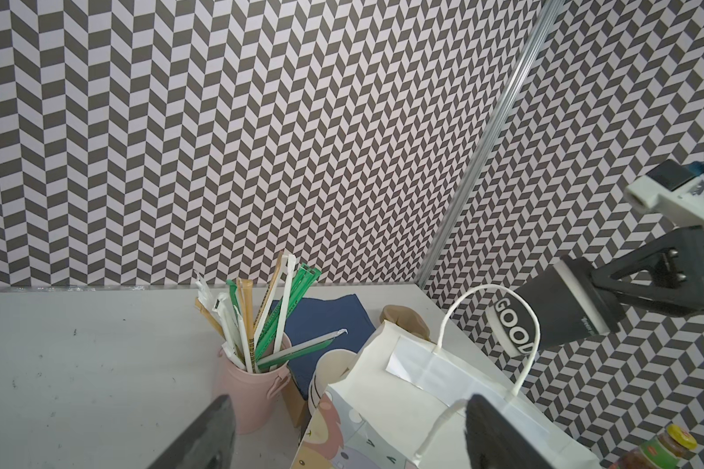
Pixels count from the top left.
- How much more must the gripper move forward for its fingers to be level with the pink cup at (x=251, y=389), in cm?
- 20.2 centimetres
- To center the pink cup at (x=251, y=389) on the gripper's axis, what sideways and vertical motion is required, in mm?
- Left: 111 millimetres; down: 259 millimetres
